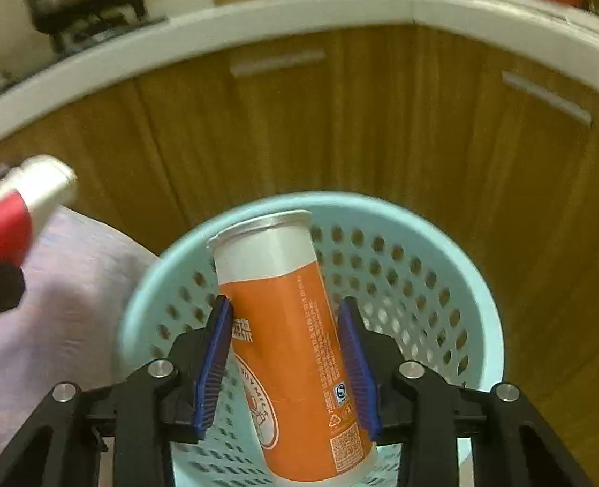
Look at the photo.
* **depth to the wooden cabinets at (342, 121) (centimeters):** 53.5
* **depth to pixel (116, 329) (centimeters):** 20.7
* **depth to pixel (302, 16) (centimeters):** 37.9
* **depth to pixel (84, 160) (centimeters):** 39.2
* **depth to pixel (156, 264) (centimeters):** 26.1
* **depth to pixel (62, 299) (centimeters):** 17.1
